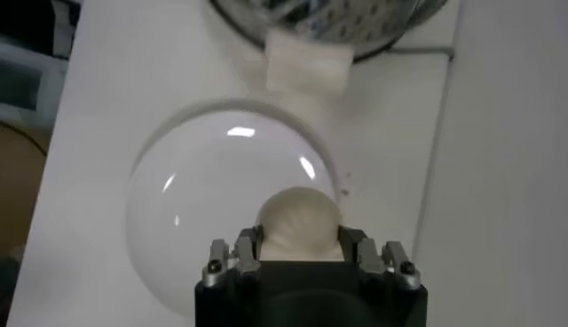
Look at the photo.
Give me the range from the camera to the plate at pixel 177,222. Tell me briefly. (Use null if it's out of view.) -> From where the picture was taken, the plate at pixel 177,222 is about 425 millimetres away.
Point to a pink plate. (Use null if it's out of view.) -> null
